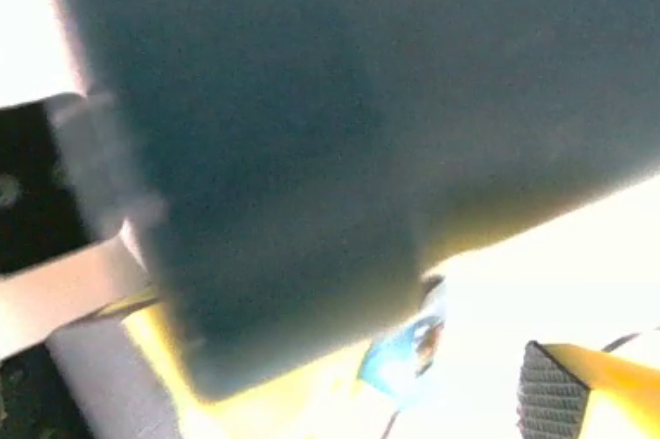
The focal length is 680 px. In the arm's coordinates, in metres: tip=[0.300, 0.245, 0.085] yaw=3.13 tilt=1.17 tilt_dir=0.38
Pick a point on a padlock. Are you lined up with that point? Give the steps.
Padlock: at (410, 351)
Where the gripper would land if lowered vertically: (652, 196)
Gap right in the image ≈ 0.001 m
Gap up in the image ≈ -0.017 m
Image right, in the arm's axes = (cos(yaw), sin(yaw)) = (cos(3.13), sin(3.13)) = (-1.000, 0.012)
Image up, in the arm's axes = (-sin(yaw), cos(yaw)) = (-0.012, -1.000)
Move = gap right × image right + gap up × image up = 0.001 × (-1.000, 0.012) + (-0.017) × (-0.012, -1.000) = (-0.001, 0.017) m
Target = tip + move = (0.300, 0.245) + (-0.001, 0.017) = (0.299, 0.262) m
Length of the move = √((-0.001)² + 0.017²) = 0.017 m
Lined up (within 0.02 m)? 0.017 < 0.02, so yes
